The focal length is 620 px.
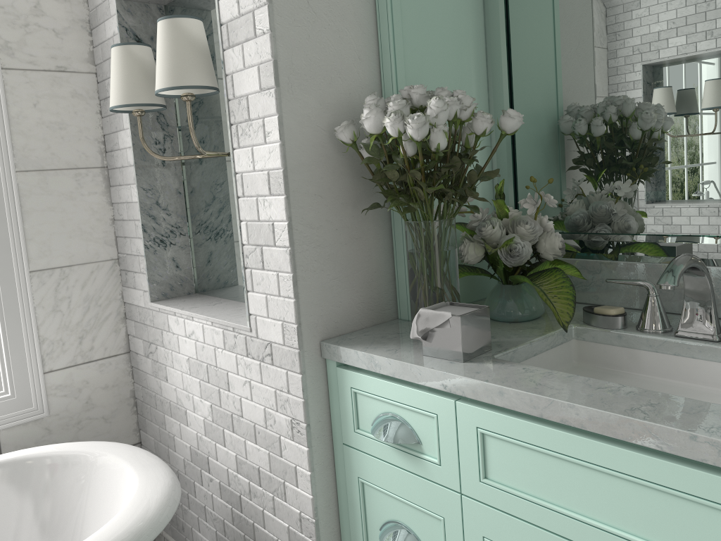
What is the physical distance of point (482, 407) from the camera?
4.22 feet

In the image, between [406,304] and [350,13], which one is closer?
[350,13]

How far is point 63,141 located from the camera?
2355mm

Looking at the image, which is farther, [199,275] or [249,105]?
[199,275]

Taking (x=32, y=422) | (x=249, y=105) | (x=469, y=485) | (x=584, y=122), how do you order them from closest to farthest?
(x=469, y=485)
(x=249, y=105)
(x=584, y=122)
(x=32, y=422)

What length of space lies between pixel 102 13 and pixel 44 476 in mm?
1626

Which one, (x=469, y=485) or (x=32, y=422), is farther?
(x=32, y=422)

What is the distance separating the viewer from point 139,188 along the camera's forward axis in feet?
7.44

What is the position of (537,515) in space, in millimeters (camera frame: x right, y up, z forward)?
(343, -525, 1208)

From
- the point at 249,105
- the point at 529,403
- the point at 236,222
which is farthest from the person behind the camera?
the point at 236,222

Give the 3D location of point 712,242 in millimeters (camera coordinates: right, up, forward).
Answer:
(882, 4, 1565)

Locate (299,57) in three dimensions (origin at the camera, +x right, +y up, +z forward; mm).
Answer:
(-155, 476, 1590)

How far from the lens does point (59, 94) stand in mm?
2340

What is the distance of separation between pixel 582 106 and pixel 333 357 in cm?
100

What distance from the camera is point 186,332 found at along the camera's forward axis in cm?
212

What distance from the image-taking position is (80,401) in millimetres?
2426

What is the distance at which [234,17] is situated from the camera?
1644 mm

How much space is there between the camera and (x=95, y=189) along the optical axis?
2.44 meters

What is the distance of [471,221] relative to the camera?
1766 mm

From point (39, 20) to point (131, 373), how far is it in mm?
1395

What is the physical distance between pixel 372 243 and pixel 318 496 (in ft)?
2.31

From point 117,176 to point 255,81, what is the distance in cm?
105

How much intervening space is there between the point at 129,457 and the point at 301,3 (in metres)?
1.43
